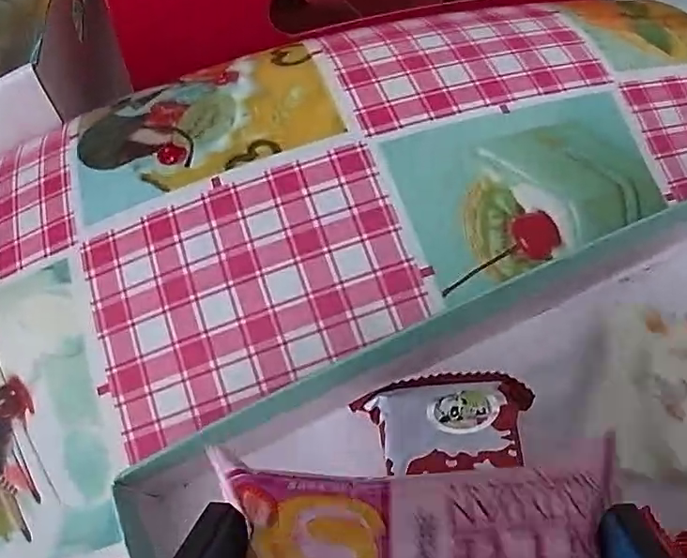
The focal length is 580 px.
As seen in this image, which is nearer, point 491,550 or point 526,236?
point 491,550

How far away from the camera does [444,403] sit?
0.17 m

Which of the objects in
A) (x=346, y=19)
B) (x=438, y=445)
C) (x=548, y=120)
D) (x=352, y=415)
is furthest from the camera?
(x=346, y=19)

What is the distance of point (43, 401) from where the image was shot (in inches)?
7.94

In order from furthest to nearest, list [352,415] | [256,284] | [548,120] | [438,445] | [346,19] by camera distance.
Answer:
[346,19] → [548,120] → [256,284] → [352,415] → [438,445]

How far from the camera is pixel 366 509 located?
10.2 centimetres

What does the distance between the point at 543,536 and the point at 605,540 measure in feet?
0.04

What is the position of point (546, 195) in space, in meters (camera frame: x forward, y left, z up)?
(0.228, -0.083, 0.036)

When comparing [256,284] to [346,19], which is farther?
[346,19]

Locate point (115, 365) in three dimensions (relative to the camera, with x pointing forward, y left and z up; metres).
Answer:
(0.206, 0.087, -0.030)

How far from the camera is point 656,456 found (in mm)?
160

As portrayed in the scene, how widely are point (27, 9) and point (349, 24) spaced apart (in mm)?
246

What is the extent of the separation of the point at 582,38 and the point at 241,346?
0.22 metres

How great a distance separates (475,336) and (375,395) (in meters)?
0.04

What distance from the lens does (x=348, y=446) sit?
0.611ft

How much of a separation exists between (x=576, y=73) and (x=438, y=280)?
0.13 meters

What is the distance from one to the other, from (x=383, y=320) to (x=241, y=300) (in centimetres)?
5.3

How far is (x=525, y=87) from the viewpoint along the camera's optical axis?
24.4cm

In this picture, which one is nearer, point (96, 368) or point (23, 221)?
point (96, 368)

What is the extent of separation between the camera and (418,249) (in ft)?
0.72

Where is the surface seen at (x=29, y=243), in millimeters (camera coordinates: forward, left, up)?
(225, 137, 20)

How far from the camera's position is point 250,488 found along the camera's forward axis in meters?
0.11

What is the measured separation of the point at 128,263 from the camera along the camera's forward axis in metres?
0.22
